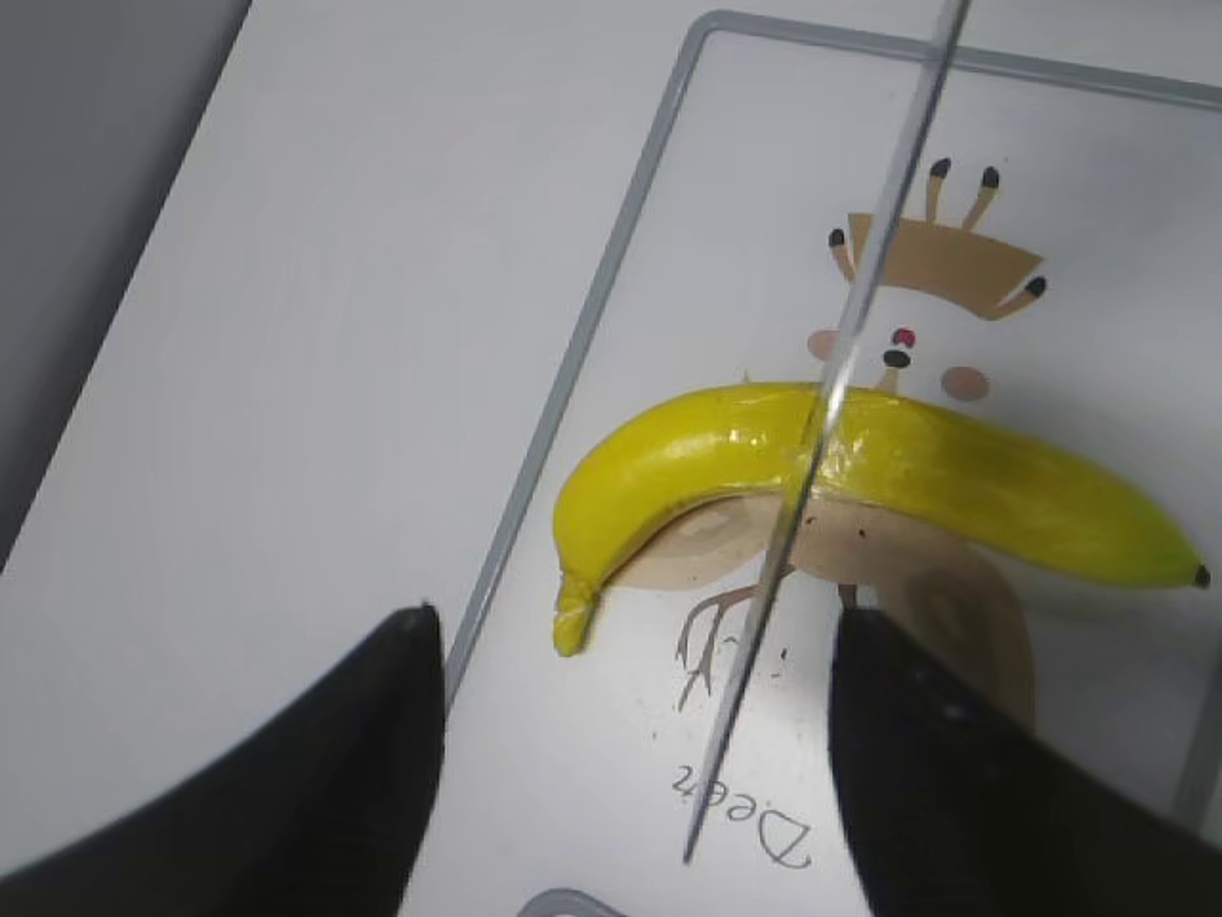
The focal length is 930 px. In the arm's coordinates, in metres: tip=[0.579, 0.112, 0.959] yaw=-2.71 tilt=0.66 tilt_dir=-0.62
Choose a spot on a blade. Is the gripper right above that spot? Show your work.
Blade: at (821, 423)
Going straight down, the gripper lands at: (841, 650)
Gap right in the image ~ 0.002 m
Gap up in the image ~ 0.065 m
Image right, in the arm's axes = (cos(yaw), sin(yaw)) = (cos(-2.71), sin(-2.71)) = (-0.908, -0.418)
Image up, in the arm's axes = (-sin(yaw), cos(yaw)) = (0.418, -0.908)
Move = gap right * image right + gap up * image up = 0.002 * (-0.908, -0.418) + 0.065 * (0.418, -0.908) = (0.025, -0.060) m
Target = tip + move = (0.579, 0.112) + (0.025, -0.060) = (0.604, 0.052) m
Distance to move = sqrt(0.025**2 + (-0.060)**2) = 0.065 m
Lined up (within 0.02 m)? 0.065 >= 0.02, so no
